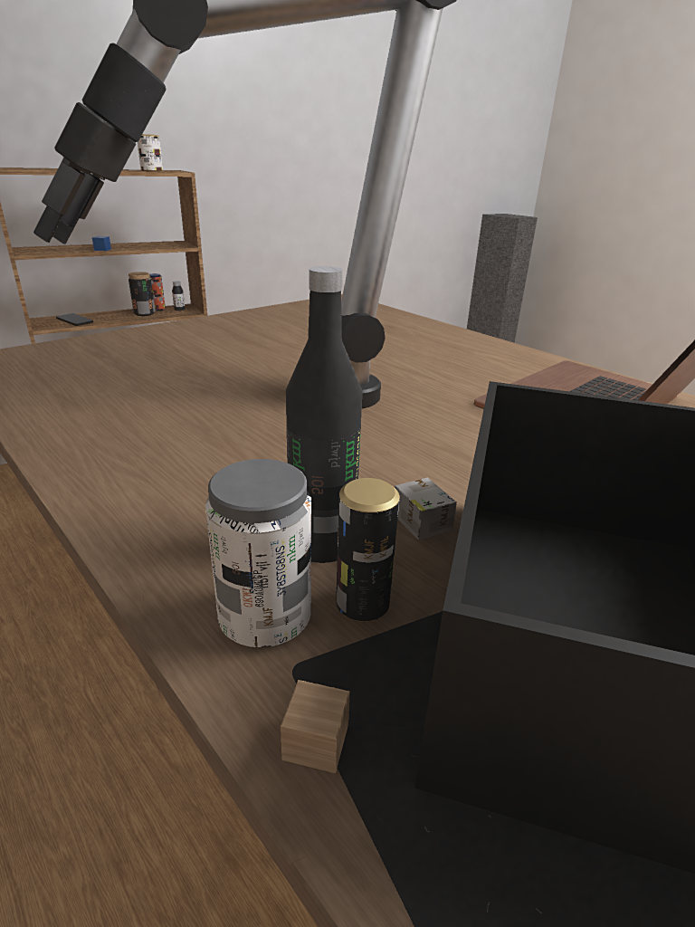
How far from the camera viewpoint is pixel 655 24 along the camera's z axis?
2.65 meters

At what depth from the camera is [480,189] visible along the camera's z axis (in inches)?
126.73

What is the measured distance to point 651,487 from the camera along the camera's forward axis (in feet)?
2.05

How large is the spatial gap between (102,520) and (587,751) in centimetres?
55.6

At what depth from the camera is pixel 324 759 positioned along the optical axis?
0.40 metres

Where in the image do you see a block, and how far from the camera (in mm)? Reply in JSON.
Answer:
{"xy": [315, 726], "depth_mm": 389}

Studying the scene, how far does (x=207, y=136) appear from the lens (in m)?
2.41

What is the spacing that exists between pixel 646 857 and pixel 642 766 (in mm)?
89

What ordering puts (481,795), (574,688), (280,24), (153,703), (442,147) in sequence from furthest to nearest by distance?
1. (442,147)
2. (153,703)
3. (280,24)
4. (481,795)
5. (574,688)

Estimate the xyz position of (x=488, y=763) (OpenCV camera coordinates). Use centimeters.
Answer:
(9.1, 19.4, 36.0)

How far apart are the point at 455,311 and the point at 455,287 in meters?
0.15

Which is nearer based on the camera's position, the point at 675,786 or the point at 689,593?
the point at 675,786

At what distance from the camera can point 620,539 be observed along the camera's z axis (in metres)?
0.66

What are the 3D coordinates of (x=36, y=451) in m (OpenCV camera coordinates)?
(-0.450, -0.018, 0.804)

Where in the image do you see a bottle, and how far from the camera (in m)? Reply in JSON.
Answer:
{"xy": [324, 412], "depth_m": 0.519}

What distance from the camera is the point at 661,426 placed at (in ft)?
1.94

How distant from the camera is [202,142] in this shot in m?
2.41

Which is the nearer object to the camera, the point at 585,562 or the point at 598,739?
the point at 598,739

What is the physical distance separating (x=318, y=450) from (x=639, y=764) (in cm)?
34.8
